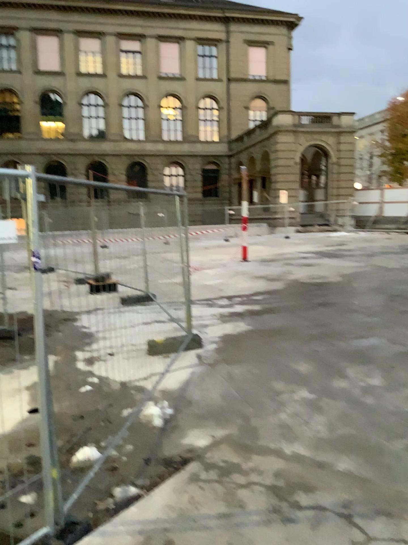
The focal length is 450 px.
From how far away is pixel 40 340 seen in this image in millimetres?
2213

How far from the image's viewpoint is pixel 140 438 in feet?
11.8

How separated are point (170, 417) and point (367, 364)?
2285 mm

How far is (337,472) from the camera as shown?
2945mm

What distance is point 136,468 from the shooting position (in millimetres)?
3127

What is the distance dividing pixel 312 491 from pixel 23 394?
322cm

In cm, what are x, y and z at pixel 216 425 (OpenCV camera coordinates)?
(11, 132, 374)

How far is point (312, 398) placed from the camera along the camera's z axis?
4.14 meters

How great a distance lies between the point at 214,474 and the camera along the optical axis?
2982mm

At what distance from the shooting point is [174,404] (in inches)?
166

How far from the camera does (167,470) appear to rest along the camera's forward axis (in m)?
3.08

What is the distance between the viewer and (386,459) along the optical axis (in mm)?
3092

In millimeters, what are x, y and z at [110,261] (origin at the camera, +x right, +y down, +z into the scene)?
(-645, -32, 3146)

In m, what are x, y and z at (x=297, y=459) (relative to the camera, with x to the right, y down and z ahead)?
(0.65, 1.33, 3.12)
